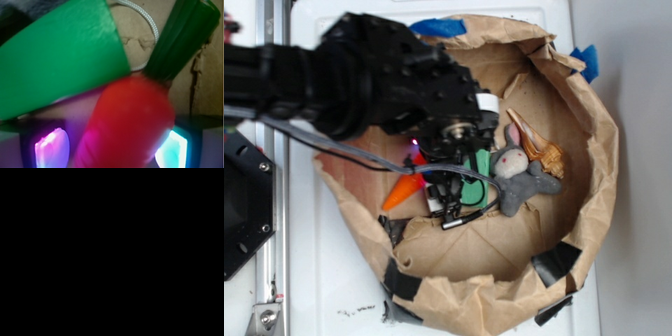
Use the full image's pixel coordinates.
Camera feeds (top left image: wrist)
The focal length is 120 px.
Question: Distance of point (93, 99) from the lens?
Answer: Depth: 7.3 cm.

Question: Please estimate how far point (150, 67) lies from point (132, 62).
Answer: Roughly 1.0 cm.

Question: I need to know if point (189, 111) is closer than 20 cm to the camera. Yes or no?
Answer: yes

